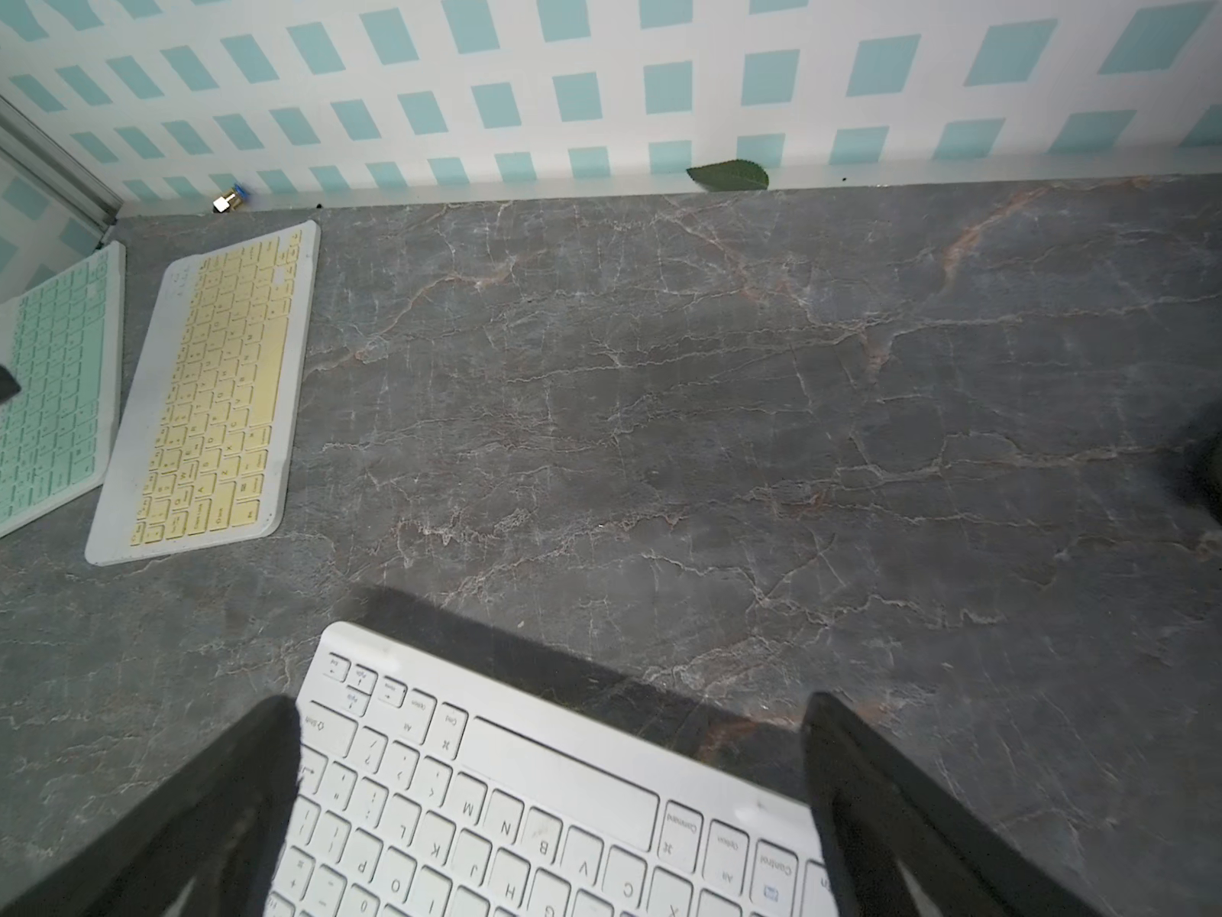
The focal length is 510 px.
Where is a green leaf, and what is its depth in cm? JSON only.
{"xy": [725, 176], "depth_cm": 36.8}
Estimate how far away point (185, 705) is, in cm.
29.2
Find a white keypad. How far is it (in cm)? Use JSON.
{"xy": [503, 808], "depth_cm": 20.7}
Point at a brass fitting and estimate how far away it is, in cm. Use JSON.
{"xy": [223, 203], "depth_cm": 48.3}
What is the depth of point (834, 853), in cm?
8.4
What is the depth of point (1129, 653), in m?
0.20
